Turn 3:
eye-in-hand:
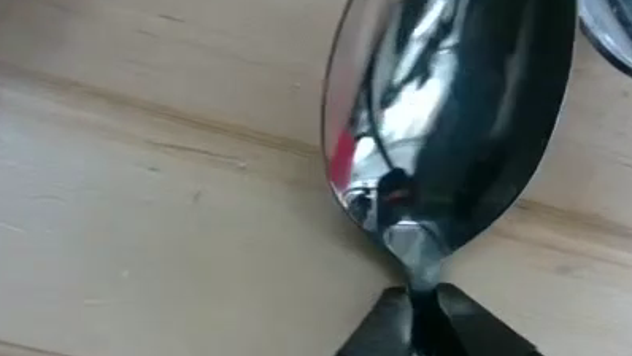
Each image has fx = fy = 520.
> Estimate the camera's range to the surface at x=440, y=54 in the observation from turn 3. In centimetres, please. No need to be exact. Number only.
9
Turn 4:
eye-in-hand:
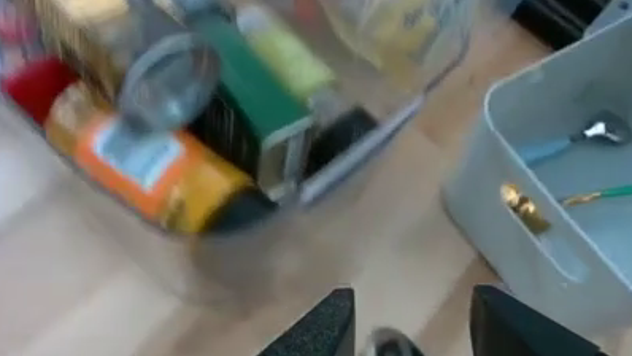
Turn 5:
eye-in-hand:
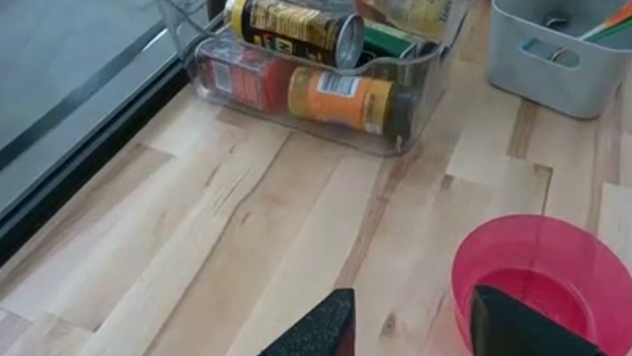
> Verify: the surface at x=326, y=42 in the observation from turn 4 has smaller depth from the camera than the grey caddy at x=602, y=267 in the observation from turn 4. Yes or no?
no
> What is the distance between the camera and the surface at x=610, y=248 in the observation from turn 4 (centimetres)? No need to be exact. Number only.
31
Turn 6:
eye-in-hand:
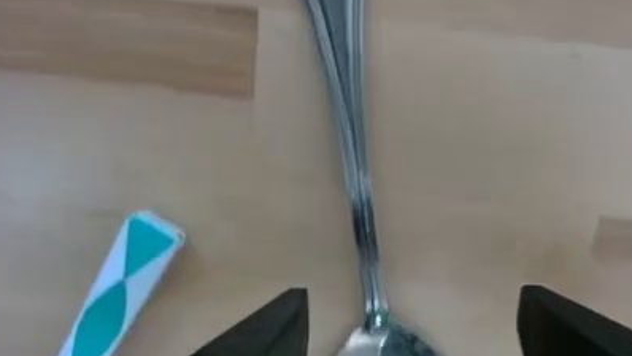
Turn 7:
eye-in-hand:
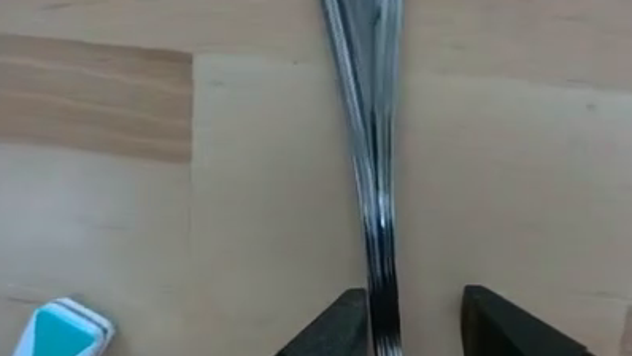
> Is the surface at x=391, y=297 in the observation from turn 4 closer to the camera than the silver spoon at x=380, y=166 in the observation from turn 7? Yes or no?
no
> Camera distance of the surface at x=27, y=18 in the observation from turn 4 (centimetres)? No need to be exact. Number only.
25
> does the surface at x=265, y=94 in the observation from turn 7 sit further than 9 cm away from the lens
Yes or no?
yes
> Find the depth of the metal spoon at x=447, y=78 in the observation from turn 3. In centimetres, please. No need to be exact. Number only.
9
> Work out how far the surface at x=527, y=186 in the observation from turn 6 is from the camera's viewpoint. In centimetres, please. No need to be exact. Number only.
13
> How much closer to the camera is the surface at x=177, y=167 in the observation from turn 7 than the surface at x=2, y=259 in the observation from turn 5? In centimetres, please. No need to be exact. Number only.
28
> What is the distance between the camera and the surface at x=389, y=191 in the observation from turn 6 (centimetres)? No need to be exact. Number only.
14
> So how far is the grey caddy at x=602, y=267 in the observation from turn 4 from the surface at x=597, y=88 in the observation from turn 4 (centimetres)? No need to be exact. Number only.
18
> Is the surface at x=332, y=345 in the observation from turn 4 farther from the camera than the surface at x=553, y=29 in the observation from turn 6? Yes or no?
no
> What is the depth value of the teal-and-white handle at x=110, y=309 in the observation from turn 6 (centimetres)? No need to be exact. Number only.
14
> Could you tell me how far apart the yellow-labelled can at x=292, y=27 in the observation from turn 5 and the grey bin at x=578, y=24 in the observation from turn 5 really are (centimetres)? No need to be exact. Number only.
36
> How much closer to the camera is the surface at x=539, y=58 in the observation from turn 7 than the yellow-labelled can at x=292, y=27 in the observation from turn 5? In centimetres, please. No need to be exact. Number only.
35
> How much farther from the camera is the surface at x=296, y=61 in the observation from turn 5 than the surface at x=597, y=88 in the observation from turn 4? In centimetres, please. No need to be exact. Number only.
12
